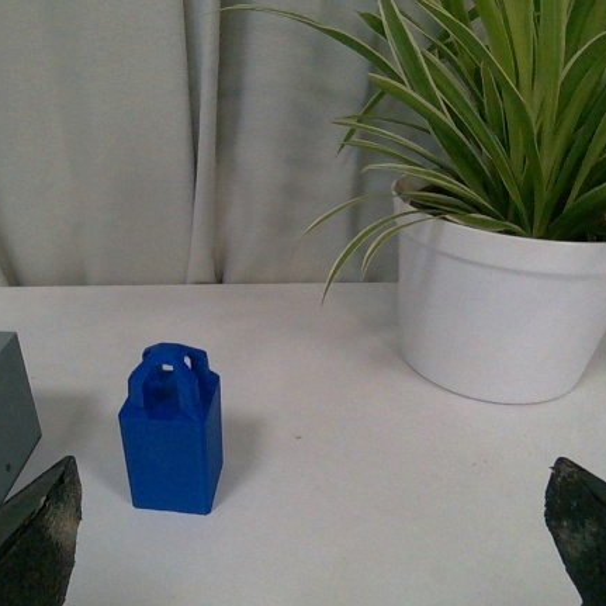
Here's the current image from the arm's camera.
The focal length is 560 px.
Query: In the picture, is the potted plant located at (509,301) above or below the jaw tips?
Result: above
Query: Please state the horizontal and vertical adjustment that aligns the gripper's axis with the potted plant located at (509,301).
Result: right by 15.4cm and down by 8.6cm
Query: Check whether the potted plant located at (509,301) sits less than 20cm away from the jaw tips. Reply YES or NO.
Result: NO
